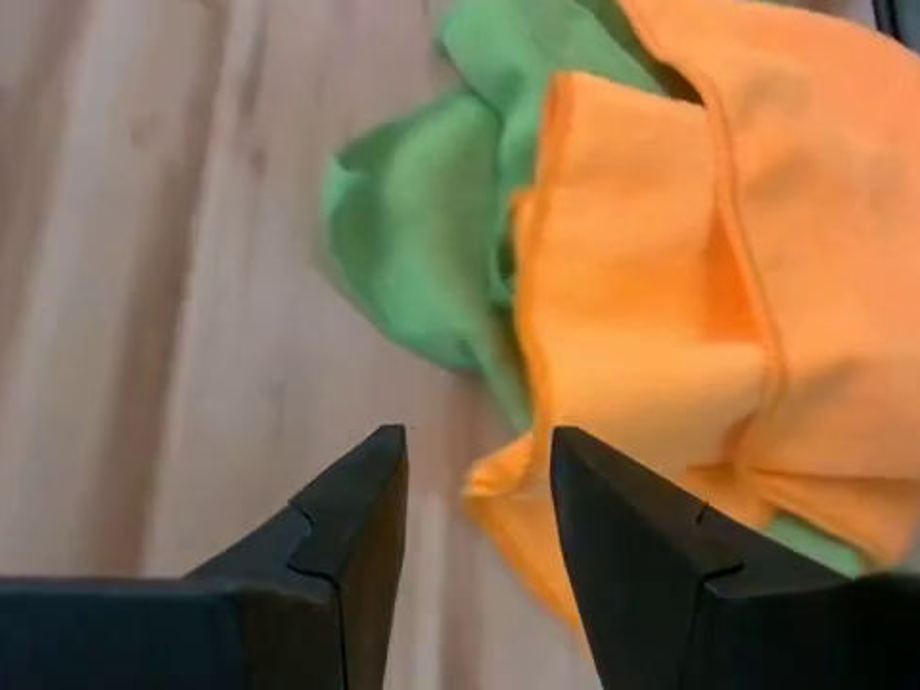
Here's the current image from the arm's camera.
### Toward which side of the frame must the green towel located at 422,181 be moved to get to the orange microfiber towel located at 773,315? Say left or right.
right

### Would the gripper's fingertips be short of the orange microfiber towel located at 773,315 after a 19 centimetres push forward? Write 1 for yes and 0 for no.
0

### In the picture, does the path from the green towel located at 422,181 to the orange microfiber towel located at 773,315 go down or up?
down

